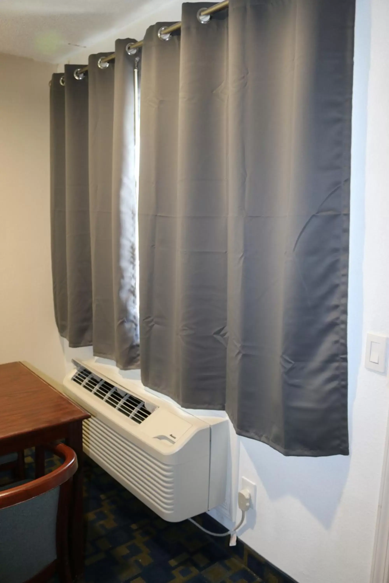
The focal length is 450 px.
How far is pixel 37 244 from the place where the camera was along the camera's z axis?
2.92 metres

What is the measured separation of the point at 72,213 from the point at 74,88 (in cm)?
67

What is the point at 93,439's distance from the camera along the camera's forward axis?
7.40ft

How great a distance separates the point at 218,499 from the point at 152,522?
1.35ft

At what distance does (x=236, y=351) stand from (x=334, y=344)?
14.2 inches

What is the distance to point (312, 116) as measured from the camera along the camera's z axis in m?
1.29

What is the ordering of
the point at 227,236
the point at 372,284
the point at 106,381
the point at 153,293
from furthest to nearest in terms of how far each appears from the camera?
1. the point at 106,381
2. the point at 153,293
3. the point at 227,236
4. the point at 372,284

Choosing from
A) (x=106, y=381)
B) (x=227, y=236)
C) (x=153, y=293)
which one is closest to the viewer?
(x=227, y=236)

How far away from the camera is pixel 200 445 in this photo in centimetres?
181

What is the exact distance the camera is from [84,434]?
2.35 m

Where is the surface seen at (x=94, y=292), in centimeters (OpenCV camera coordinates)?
(-52, 1, 236)

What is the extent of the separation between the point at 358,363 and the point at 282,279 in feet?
1.14

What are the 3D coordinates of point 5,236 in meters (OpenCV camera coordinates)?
(-1.16, -0.34, 2.79)

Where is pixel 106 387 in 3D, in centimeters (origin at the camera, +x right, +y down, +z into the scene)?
(-45, 49, 233)

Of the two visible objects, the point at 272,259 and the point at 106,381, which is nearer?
the point at 272,259

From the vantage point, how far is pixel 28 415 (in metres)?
1.66

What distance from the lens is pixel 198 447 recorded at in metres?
1.81

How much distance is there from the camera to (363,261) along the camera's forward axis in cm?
136

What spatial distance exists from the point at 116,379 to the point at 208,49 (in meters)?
1.55

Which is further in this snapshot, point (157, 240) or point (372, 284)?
point (157, 240)

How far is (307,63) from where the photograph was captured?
50.1 inches

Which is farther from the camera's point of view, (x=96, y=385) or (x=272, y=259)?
(x=96, y=385)

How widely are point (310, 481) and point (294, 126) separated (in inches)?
46.1
